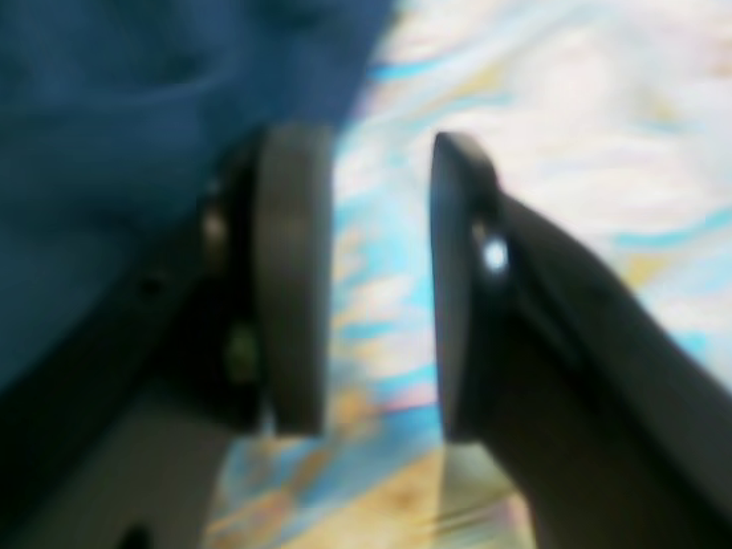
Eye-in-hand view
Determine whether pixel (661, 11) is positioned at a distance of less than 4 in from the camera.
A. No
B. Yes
A
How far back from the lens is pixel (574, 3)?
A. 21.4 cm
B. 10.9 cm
A
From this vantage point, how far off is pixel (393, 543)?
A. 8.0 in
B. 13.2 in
A
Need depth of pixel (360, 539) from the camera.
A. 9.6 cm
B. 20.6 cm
B
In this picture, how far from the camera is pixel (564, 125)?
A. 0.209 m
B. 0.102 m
A
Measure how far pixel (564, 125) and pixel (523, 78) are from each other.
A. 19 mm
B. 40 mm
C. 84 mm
A
